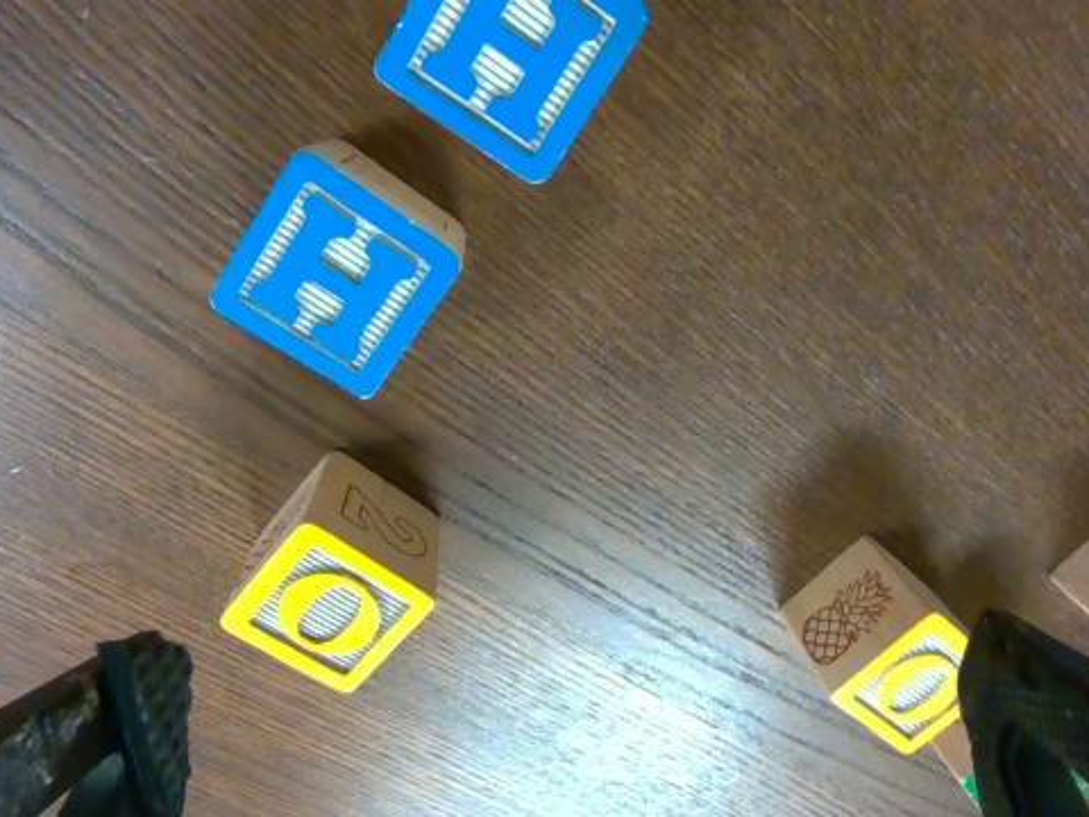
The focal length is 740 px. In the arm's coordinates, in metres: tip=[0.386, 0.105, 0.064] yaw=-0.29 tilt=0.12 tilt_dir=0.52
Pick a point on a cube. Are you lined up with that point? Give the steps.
Cube: at (332, 602)
Spot straight below the gripper: (519, 443)
Error right in the image ≈ -0.037 m
Error up in the image ≈ -0.019 m
Image right, in the arm's axes = (cos(yaw), sin(yaw)) = (cos(-0.29), sin(-0.29)) = (0.958, -0.286)
Image up, in the arm's axes = (-sin(yaw), cos(yaw)) = (0.286, 0.958)
Move = error right × image right + error up × image up = -0.037 × (0.958, -0.286) + (-0.019) × (0.286, 0.958) = (-0.041, -0.008) m
New position = tip + move = (0.386, 0.105) + (-0.041, -0.008) = (0.345, 0.097) m
Length of the move = √((-0.041)² + (-0.008)²) = 0.042 m
Lined up (within 0.02 m)? 0.042 ≥ 0.02, so no
